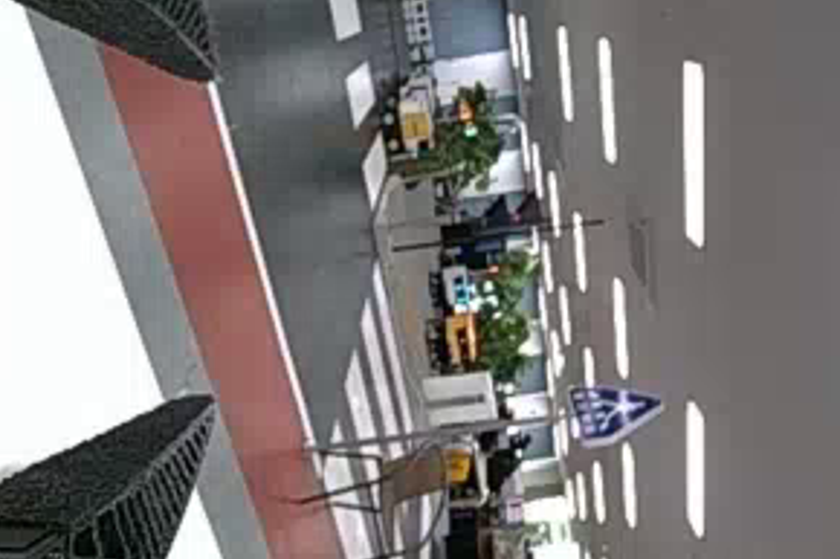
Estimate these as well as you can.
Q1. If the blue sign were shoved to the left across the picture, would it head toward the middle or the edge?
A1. the middle

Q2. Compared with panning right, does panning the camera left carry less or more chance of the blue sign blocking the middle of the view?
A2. less

